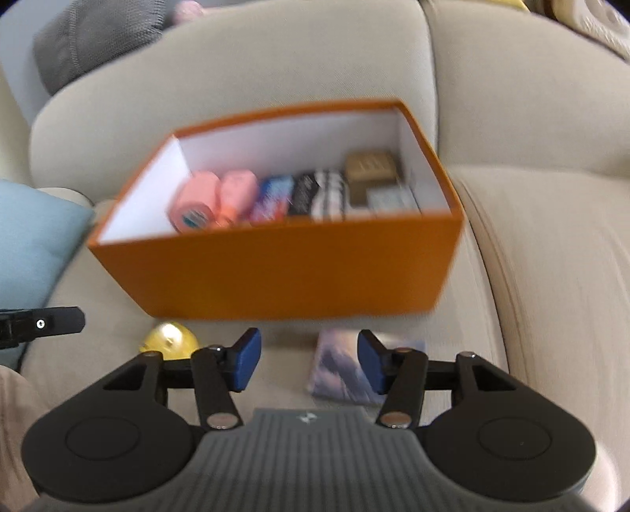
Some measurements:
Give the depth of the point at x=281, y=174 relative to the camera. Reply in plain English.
I'd say 36.5 cm.
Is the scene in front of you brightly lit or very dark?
The scene is brightly lit.
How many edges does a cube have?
A cube has twelve edges.
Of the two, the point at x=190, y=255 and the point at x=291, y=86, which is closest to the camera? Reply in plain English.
Pretty sure it's the point at x=190, y=255.
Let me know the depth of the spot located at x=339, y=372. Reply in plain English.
Looks like 21.0 cm.
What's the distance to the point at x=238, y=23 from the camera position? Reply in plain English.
Roughly 32.6 cm.
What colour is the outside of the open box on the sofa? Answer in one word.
Orange
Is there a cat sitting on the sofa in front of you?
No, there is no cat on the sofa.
